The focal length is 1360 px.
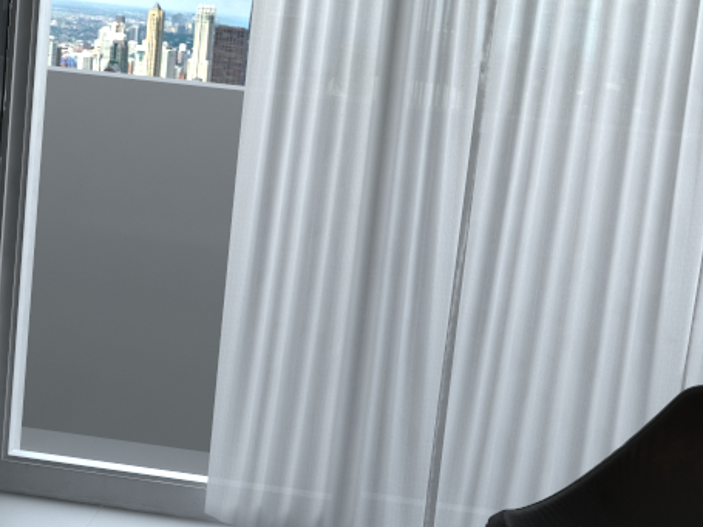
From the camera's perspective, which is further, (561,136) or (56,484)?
(56,484)

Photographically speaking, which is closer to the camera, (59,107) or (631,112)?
(631,112)

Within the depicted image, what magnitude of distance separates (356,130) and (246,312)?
0.57m

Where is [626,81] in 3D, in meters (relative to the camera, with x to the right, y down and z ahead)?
(0.69, -0.46, 3.48)

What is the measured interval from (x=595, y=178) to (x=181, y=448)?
1.37m

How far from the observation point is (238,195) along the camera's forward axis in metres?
3.62

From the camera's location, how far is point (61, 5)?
370cm

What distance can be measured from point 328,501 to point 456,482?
36 centimetres

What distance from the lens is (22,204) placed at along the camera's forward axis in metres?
3.75

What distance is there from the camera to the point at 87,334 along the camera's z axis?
3.84 meters

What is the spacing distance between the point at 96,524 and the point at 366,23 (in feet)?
5.05

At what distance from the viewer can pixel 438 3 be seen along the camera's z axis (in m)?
3.54

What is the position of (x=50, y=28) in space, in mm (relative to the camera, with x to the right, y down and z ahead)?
(-831, -648, 3717)

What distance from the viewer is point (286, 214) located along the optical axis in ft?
11.8

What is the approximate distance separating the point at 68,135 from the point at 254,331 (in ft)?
2.50

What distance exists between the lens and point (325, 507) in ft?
12.4

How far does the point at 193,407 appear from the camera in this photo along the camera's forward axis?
12.6 feet

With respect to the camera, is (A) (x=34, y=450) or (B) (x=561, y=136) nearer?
(B) (x=561, y=136)

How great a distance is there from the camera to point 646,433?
3.13 metres

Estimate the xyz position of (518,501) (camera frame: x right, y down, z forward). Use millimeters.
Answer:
(447, 642, 3720)

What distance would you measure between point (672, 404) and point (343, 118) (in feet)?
3.67
